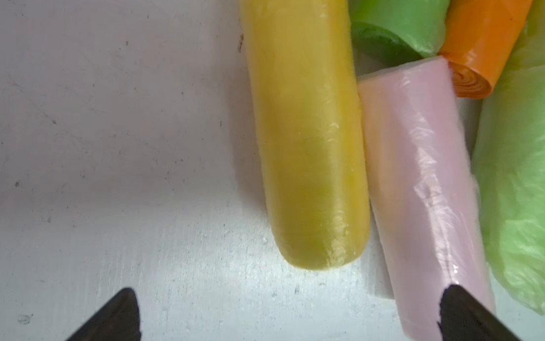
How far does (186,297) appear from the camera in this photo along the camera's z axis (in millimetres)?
188

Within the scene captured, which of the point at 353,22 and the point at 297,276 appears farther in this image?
the point at 297,276

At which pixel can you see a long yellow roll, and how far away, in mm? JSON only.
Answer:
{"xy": [298, 75], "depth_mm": 140}

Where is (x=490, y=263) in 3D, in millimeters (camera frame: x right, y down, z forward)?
(108, 42, 168)

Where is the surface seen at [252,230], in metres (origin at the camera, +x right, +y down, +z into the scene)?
(-0.011, 0.030, 0.189)

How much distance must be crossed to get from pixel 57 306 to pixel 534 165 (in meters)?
0.246

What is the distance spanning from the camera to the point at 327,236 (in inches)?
5.92

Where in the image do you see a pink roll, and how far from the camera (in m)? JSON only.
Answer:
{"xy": [422, 188], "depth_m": 0.155}

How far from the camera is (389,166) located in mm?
159

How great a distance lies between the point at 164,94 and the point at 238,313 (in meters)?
0.118

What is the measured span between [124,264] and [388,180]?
139 mm

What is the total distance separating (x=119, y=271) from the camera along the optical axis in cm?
18.1

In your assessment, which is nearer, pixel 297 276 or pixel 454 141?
pixel 454 141

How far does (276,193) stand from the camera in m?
0.155

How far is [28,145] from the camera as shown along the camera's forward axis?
6.53 inches

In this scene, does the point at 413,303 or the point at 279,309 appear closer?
the point at 413,303

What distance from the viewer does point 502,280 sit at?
16.6 centimetres

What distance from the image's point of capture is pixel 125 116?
6.72 inches

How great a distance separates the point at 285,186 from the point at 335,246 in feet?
0.108
